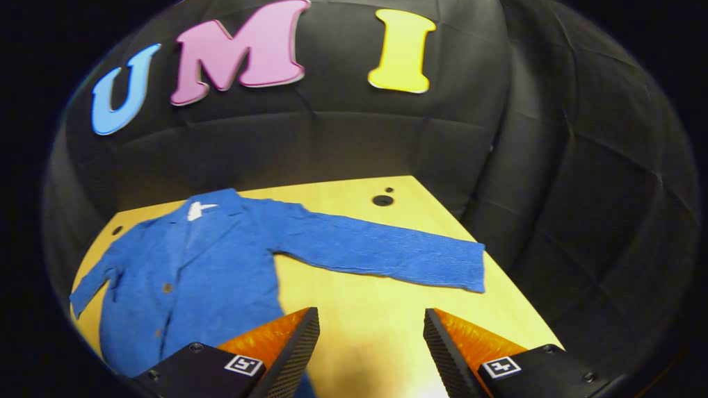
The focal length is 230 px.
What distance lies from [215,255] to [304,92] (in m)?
0.452

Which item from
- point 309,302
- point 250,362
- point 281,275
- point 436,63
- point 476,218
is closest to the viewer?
point 250,362

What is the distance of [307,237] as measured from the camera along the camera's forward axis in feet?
1.351

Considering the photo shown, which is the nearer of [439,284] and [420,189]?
[439,284]

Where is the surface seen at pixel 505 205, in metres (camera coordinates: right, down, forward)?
(0.537, 0.012, 0.662)

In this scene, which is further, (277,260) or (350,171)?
(350,171)

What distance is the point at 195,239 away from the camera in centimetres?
38.1

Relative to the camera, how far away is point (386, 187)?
2.053 feet

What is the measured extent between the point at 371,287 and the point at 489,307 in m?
0.184

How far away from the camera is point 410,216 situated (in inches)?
19.01

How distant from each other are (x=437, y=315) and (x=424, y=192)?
51.5cm

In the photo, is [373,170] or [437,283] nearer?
[437,283]

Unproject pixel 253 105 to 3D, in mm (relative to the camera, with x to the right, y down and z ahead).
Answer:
(-251, -268, 470)

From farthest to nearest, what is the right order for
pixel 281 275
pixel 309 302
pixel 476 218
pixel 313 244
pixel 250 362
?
pixel 476 218, pixel 313 244, pixel 281 275, pixel 309 302, pixel 250 362

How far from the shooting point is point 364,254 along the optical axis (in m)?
0.369

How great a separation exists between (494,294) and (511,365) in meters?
0.280

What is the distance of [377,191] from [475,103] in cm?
45.7

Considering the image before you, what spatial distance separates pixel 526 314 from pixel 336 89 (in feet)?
2.138

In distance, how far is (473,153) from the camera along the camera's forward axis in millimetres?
686

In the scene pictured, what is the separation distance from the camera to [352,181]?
25.95 inches

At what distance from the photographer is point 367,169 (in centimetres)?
66.0

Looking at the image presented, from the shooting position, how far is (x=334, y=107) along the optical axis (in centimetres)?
52.2

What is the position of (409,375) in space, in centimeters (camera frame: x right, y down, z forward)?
(5.8, 21.9, 16.4)
